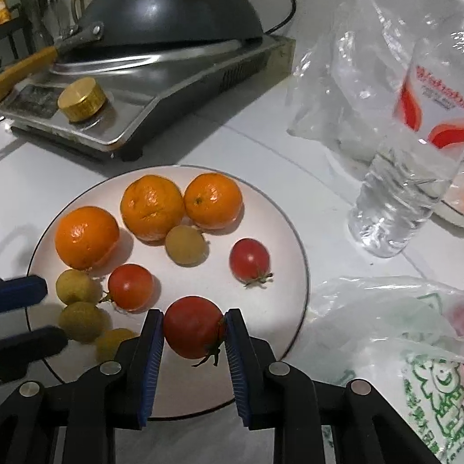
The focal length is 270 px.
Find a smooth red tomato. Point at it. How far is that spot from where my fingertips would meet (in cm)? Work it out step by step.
Where the fingertips would meet: pixel (195, 319), depth ~ 12.9 cm
Smooth red tomato: pixel (193, 327), depth ~ 10.9 cm
Ahead = object depth - fingertip depth = 10.9 - 12.9 = -2.0 cm
Right of the fingertips ~ -0.1 cm
Down from the fingertips ~ -0.3 cm
Distance = sqrt(ahead**2 + right**2 + down**2) = sqrt((-2.0)**2 + (-0.1)**2 + (-0.3)**2) = 2.0 cm
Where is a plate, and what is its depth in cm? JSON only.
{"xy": [294, 238], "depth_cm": 16.4}
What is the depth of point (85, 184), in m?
0.25
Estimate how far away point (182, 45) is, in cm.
25.6
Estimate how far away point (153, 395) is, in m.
0.08
